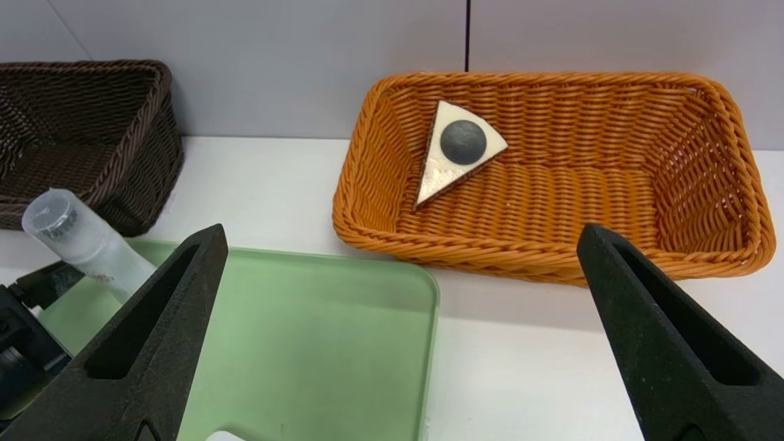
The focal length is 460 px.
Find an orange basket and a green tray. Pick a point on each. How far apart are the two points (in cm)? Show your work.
Orange basket: at (627, 157), depth ≈ 42.4 cm
Green tray: at (314, 368), depth ≈ 38.2 cm
Gap in the image plane ≈ 34.0 cm
Depth gap = 42.4 − 38.2 = 4.2 cm
Distance = √(gap in the image plane² + depth gap²) = √(34.0² + 4.2²) = 34.3 cm
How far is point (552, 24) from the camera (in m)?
0.373
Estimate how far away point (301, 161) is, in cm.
52.5
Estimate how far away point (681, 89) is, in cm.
37.9
